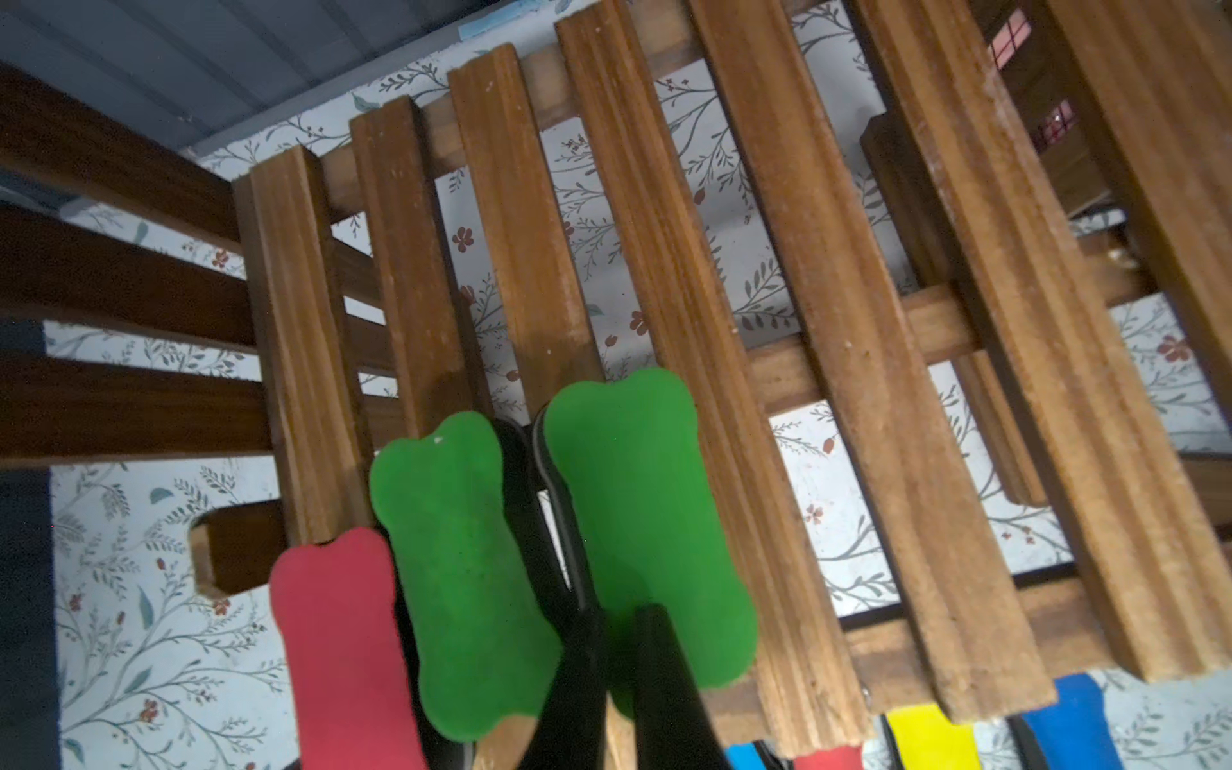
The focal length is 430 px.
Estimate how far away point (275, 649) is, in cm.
30.1
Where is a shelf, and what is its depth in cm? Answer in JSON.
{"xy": [867, 347], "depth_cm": 11.2}
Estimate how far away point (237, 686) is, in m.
0.303
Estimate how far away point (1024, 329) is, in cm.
10.6
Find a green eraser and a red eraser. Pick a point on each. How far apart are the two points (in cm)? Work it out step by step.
Green eraser: pixel (643, 507), depth: about 10.2 cm
Red eraser: pixel (341, 640), depth: about 11.1 cm
Gap across the image: about 8.5 cm
Depth gap = 11.1 - 10.2 = 0.9 cm
Total distance = sqrt(gap across the image^2 + depth gap^2) = sqrt(8.5^2 + 0.9^2) = 8.5 cm
